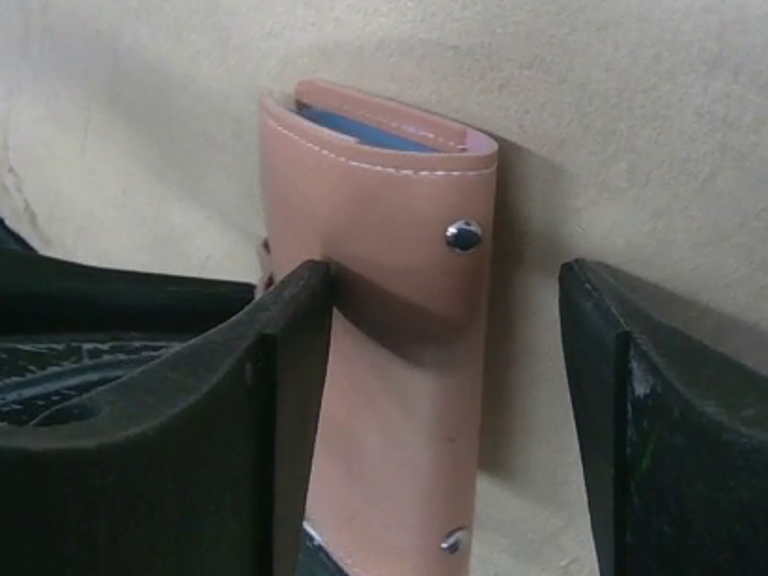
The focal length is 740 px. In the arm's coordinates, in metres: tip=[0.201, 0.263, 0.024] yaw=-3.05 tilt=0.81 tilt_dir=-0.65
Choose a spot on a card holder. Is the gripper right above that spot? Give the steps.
Card holder: at (400, 219)
Going straight down, the gripper lands at: (447, 274)
Error right in the image ≈ -0.006 m
Error up in the image ≈ 0.014 m
Image right, in the arm's axes = (cos(yaw), sin(yaw)) = (cos(-3.05), sin(-3.05)) = (-0.996, -0.091)
Image up, in the arm's axes = (-sin(yaw), cos(yaw)) = (0.091, -0.996)
Move = error right × image right + error up × image up = -0.006 × (-0.996, -0.091) + 0.014 × (0.091, -0.996) = (0.007, -0.013) m
Goal = tip + move = (0.201, 0.263) + (0.007, -0.013) = (0.208, 0.250) m
Length of the move = √(0.007² + (-0.013)²) = 0.015 m
Lined up (within 0.02 m)? 0.015 < 0.02, so yes
